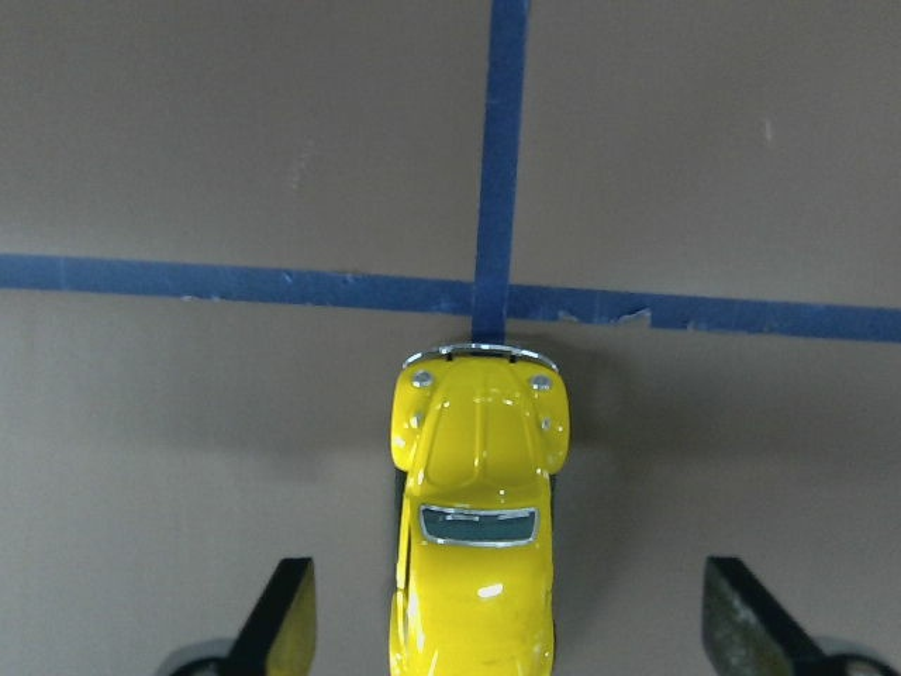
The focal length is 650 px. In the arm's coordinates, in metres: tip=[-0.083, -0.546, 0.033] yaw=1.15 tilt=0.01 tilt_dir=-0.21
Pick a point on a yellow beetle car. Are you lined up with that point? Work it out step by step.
Yellow beetle car: pixel (480, 562)
Where the gripper would land: (505, 574)
Error right in the image ≈ -0.006 m
Error up in the image ≈ 0.004 m
Image right, in the arm's axes = (cos(yaw), sin(yaw)) = (cos(1.15), sin(1.15)) = (0.408, 0.913)
Image up, in the arm's axes = (-sin(yaw), cos(yaw)) = (-0.913, 0.408)
Move = error right × image right + error up × image up = -0.006 × (0.408, 0.913) + 0.004 × (-0.913, 0.408) = (-0.006, -0.004) m
Goal = tip + move = (-0.083, -0.546) + (-0.006, -0.004) = (-0.089, -0.550) m
Length of the move = √((-0.006)² + (-0.004)²) = 0.007 m
Lined up (within 0.02 m)? 0.007 < 0.02, so yes
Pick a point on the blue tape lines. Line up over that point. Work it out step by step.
Blue tape lines: pixel (501, 155)
Where the gripper would land: (505, 574)
Error right in the image ≈ 0.002 m
Error up in the image ≈ 0.105 m
Image right, in the arm's axes = (cos(yaw), sin(yaw)) = (cos(1.15), sin(1.15)) = (0.408, 0.913)
Image up, in the arm's axes = (-sin(yaw), cos(yaw)) = (-0.913, 0.408)
Move = error right × image right + error up × image up = 0.002 × (0.408, 0.913) + 0.105 × (-0.913, 0.408) = (-0.095, 0.045) m
Goal = tip + move = (-0.083, -0.546) + (-0.095, 0.045) = (-0.178, -0.501) m
Length of the move = √((-0.095)² + 0.045²) = 0.105 m
Lined up to begin with (within 0.02 m)? 0.105 ≥ 0.02, so no
